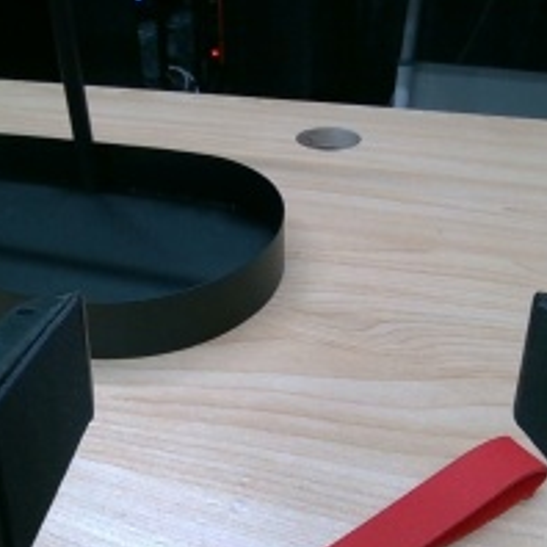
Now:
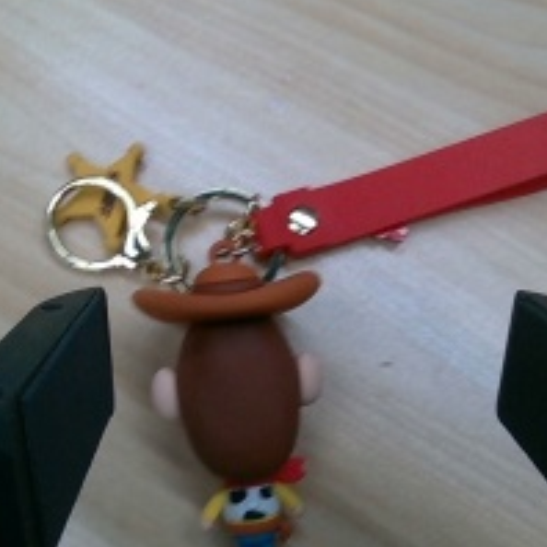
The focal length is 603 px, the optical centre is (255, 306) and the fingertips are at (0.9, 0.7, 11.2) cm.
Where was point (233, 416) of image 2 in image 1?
out of view
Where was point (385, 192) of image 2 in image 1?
out of view
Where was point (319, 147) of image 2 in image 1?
[285, 532]
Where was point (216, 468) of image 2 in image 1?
out of view
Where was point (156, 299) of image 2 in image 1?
out of view
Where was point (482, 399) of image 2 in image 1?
out of view
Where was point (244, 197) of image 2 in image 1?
out of view
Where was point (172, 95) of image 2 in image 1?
[151, 517]
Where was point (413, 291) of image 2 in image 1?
out of view
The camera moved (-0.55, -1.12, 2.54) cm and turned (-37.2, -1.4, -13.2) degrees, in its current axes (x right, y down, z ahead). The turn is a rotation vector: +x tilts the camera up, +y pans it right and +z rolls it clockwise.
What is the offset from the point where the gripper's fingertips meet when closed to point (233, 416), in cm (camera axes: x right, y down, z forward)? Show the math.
In image 1: out of view, so can't triangulate
Depth ~ 12.1 cm
Right of the camera = (x - centre x) * depth / focal length = (233 - 255) * 12.1 / 603 = -0.4 cm
Down from the camera = (y - centre y) * depth / focal length = (416 - 306) * 12.1 / 603 = 2.2 cm
Offset = (right, down, depth) - fingertips = (-0.4, 2.2, 12.1) - (0.9, 0.7, 11.2) = (-1.3, 1.5, 0.9) cm
Between the fingers? maybe
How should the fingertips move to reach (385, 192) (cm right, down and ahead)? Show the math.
In image 1: out of view, so can't triangulate
Depth ~ 15.6 cm
Right of the camera = (x - centre x) * depth / focal length = (385 - 255) * 15.6 / 603 = 3.4 cm
Down from the camera = (y - centre y) * depth / focal length = (192 - 306) * 15.6 / 603 = -2.9 cm
Offset = (right, down, depth) - fingertips = (3.4, -2.9, 15.6) - (0.9, 0.7, 11.2) = (2.5, -3.6, 4.4) cm
Between the fingers? no
